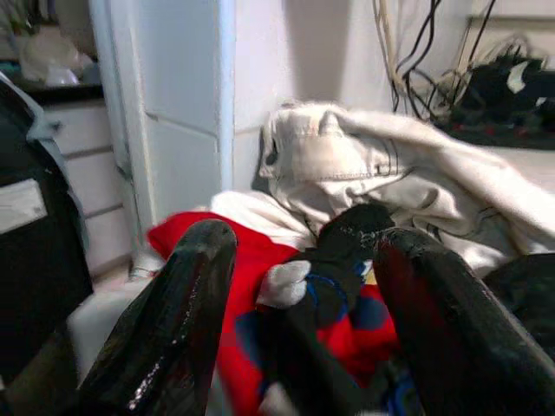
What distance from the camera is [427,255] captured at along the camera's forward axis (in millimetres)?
77

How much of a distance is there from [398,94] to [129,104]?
440 millimetres

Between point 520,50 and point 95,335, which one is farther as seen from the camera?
point 520,50

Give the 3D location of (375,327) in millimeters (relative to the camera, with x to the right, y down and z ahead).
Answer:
(60, 74, 208)

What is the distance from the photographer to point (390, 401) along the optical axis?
14.7cm

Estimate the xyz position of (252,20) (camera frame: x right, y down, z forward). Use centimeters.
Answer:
(-2.1, -16.7, 31.6)

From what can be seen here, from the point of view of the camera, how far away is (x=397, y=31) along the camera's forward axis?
20.67 inches

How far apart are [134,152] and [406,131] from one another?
12.46 inches

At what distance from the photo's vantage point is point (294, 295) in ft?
0.611

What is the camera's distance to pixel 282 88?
37.8 cm

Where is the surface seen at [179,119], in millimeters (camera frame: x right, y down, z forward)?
(-101, -89, 367)

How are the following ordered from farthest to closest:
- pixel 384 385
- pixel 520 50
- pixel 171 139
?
pixel 520 50, pixel 171 139, pixel 384 385

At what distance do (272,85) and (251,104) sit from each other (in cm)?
3.4

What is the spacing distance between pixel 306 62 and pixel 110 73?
22.4 cm

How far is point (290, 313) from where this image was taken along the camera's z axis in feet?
0.580

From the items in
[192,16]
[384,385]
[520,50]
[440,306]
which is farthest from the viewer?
[520,50]

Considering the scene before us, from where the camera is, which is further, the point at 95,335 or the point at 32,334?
the point at 32,334

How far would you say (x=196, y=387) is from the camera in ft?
0.225

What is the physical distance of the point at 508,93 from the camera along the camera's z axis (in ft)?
2.065

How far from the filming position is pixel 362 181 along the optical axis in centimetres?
28.1

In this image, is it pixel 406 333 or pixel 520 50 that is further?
pixel 520 50

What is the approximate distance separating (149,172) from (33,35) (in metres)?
0.995

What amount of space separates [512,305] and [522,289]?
0.038ft
